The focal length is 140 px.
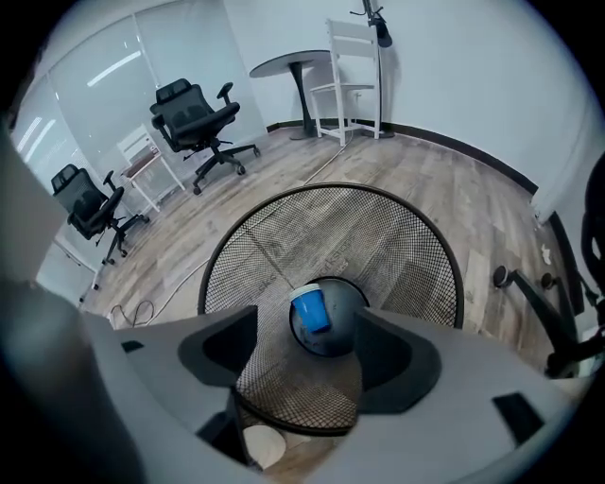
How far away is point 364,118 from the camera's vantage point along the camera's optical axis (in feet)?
3.79

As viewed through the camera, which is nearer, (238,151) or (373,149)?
(373,149)

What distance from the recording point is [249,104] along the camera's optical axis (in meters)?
1.58

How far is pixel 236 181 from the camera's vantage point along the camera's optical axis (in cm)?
88.7

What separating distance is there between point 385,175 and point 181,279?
1.02 m

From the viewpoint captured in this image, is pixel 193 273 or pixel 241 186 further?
pixel 241 186

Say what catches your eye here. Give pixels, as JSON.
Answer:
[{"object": "black mesh trash bin", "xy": [397, 237]}, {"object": "blue paper cup", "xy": [311, 308]}, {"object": "white chair", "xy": [352, 72]}, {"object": "round table", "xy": [298, 65]}]

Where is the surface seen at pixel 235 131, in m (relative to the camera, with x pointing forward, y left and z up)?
(1.675, 0.887, 1.423)

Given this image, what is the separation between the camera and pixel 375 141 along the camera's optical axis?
0.92 m

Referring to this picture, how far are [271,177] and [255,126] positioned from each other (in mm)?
1719

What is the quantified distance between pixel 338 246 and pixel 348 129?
1.14 meters

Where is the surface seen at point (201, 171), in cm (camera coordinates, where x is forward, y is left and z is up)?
(93.8, 75.5, 47.4)

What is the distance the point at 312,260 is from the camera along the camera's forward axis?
1.304 feet

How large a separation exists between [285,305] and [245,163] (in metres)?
1.19

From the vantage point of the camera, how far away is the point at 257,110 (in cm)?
171.0

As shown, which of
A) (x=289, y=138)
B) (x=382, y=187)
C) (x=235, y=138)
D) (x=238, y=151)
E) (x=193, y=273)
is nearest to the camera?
(x=193, y=273)

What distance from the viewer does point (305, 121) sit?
1.26 meters

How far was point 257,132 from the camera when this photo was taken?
6.211 feet
